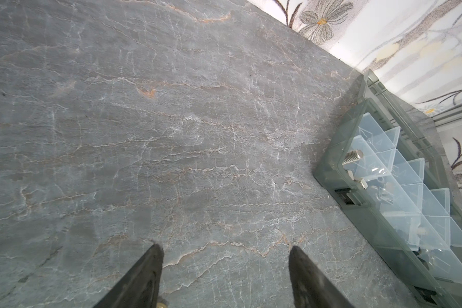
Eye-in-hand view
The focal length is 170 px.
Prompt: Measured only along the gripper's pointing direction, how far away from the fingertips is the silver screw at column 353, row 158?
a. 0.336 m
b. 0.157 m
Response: b

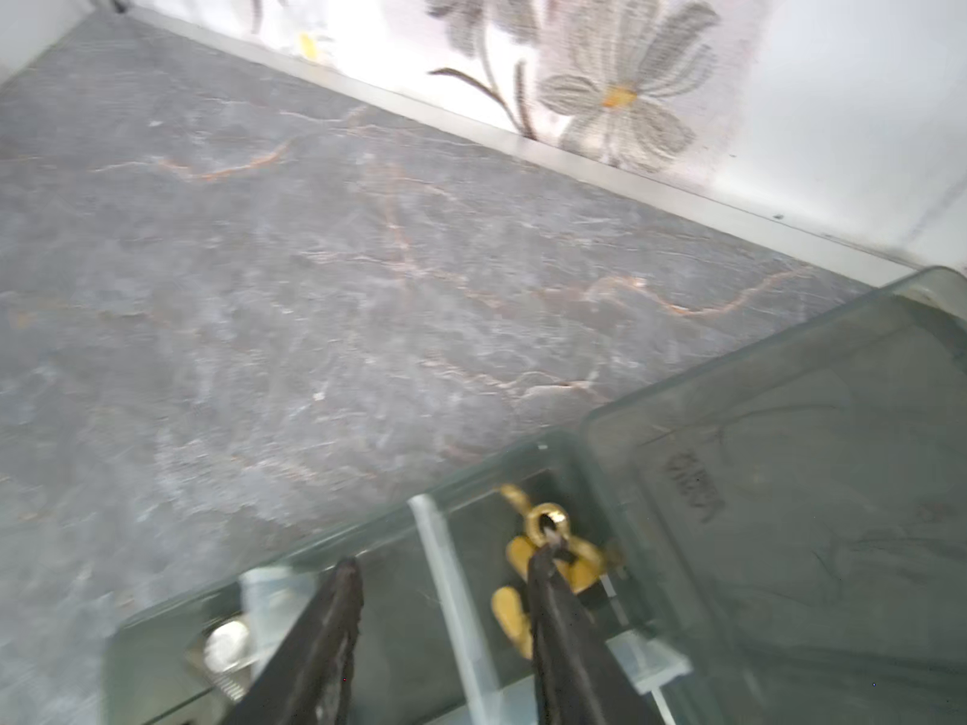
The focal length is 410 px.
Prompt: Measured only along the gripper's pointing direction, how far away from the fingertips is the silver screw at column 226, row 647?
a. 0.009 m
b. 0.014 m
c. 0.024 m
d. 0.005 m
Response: c

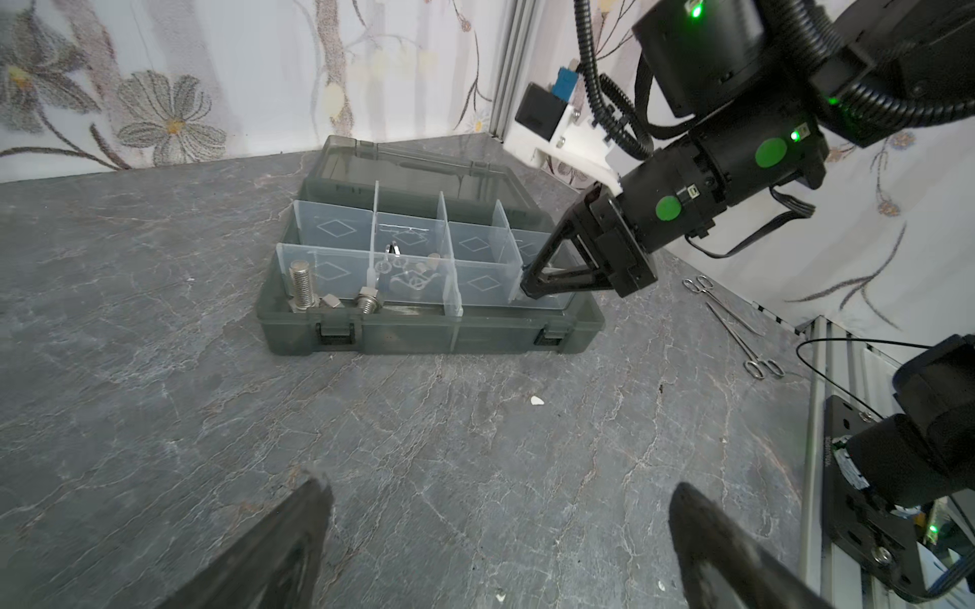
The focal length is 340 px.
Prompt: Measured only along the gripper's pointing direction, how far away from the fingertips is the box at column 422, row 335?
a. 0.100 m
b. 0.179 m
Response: b

